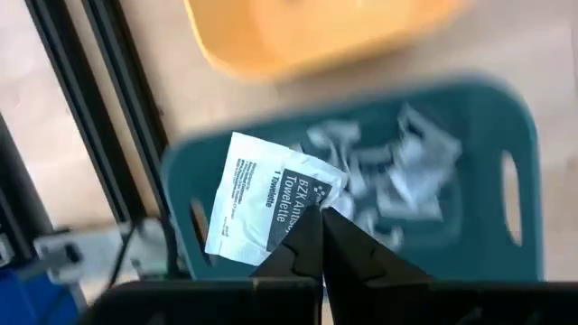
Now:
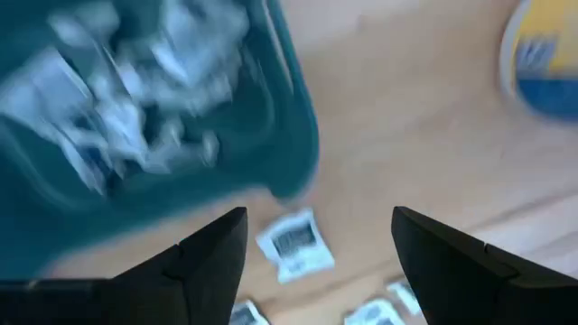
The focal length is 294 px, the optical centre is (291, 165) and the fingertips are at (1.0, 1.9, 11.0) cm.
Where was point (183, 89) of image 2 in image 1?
[404, 205]
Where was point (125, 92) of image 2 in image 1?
[347, 190]
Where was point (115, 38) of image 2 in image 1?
[351, 148]
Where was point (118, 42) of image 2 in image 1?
[351, 151]
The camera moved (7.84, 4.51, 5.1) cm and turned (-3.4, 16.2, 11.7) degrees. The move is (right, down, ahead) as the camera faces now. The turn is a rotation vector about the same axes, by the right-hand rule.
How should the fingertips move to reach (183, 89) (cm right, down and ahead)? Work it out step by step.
Same point in image 1: (404, 205)
Lens distortion: small
Corrected for the turn = (404, 205) rotated by (3.4, -16.2, -11.7) degrees = (320, 171)
Parallax in x = 320 − 183 = 137 px
Pixels from centre = 320 − 291 = 29 px
Depth = (focal length × move right − pixels from centre × move ahead) ÷ parallax = (294 × 7.84 − 29 × 5.1) ÷ 137 = (2304.96 − 147.9) ÷ 137 = 2157.06 ÷ 137 = 15.7 cm
Right of the camera = (x − centre x) × depth ÷ focal length = (183 − 291) × 15.7 ÷ 294 = -5.8 cm
Down from the camera = (y − centre y) × depth ÷ focal length = (89 − 165) × 15.7 ÷ 294 = -4.1 cm
From the fingertips = (right, down, depth) − fingertips = (-5.8, -4.1, 15.7) − (1.0, 1.9, 11.0) = (-6.8, -6.0, 4.7) cm
If I closed now, would that point be between the fingertips? no
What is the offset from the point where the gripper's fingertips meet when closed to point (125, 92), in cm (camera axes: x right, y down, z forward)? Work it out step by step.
Same point in image 1: (347, 190)
Lens distortion: small
Corrected for the turn = (347, 190) rotated by (3.4, -16.2, -11.7) degrees = (266, 169)
Parallax in x = 266 − 125 = 141 px
Pixels from centre = 266 − 291 = -25 px
Depth = (focal length × move right − pixels from centre × move ahead) ÷ parallax = (294 × 7.84 − (-25) × 5.1) ÷ 141 = (2304.96 − (-127.5)) ÷ 141 = 2432.46 ÷ 141 = 17.3 cm
Right of the camera = (x − centre x) × depth ÷ focal length = (125 − 291) × 17.3 ÷ 294 = -9.8 cm
Down from the camera = (y − centre y) × depth ÷ focal length = (92 − 165) × 17.3 ÷ 294 = -4.3 cm
From the fingertips = (right, down, depth) − fingertips = (-9.8, -4.3, 17.3) − (1.0, 1.9, 11.0) = (-10.8, -6.2, 6.3) cm
If I closed now, would that point be between the fingertips? no
